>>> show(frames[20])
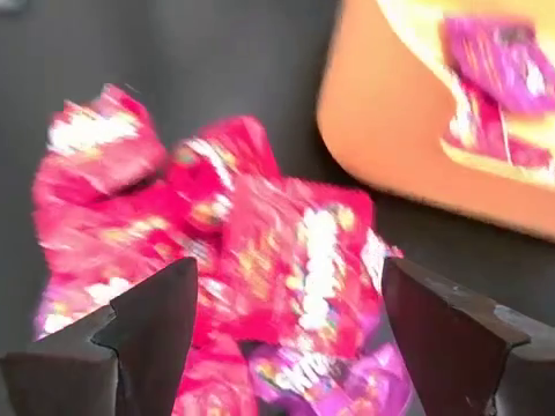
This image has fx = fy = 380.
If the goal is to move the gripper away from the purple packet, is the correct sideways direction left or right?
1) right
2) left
2)
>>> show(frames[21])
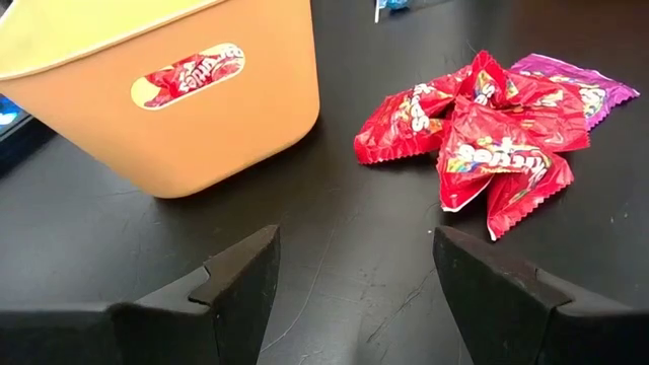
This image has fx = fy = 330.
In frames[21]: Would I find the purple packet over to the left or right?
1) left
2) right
2)
